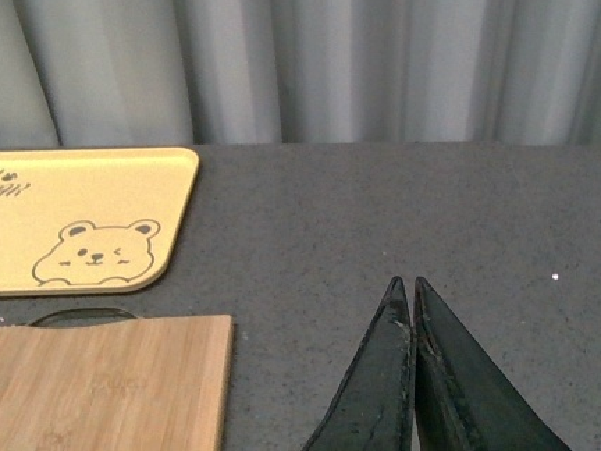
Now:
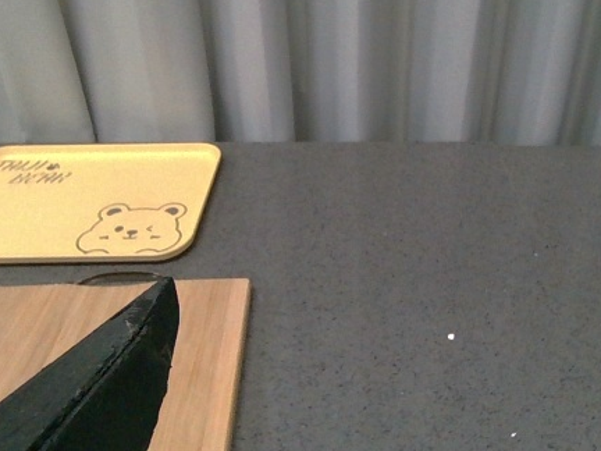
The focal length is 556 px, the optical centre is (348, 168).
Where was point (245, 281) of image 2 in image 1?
[226, 319]
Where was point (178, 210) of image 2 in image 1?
[151, 228]
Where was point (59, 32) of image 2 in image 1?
[11, 25]
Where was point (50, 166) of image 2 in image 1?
[6, 176]
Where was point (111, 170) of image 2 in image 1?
[76, 180]
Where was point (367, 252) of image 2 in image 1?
[366, 277]
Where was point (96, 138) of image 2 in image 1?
[60, 142]
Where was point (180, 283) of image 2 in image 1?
[150, 322]
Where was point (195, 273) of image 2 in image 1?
[169, 307]
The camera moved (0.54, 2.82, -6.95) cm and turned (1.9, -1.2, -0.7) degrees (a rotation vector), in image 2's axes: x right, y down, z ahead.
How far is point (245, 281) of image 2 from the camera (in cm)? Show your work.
In image 1: (226, 319)
Lens distortion: small
Corrected for the turn = (226, 319) rotated by (-1.9, 1.2, 0.7) degrees = (235, 337)
Disparity in y = 337 - 281 = 56 px
Pixels from centre = 337 - 168 = 169 px
Depth = (focal length × move down - pixels from centre × move ahead) / disparity = (556 × 2.82 - 169 × (-6.95)) / 56 = (1567.92 - (-1174.55)) / 56 = 2742.47 / 56 = 49.0 cm
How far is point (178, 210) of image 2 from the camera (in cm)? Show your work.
In image 1: (151, 228)
Lens distortion: small
Corrected for the turn = (151, 228) rotated by (-1.9, 1.2, 0.7) degrees = (162, 244)
Disparity in y = 244 - 210 = 34 px
Pixels from centre = 244 - 168 = 76 px
Depth = (focal length × move down - pixels from centre × move ahead) / disparity = (556 × 2.82 - 76 × (-6.95)) / 34 = (1567.92 - (-528.2)) / 34 = 2096.12 / 34 = 61.7 cm
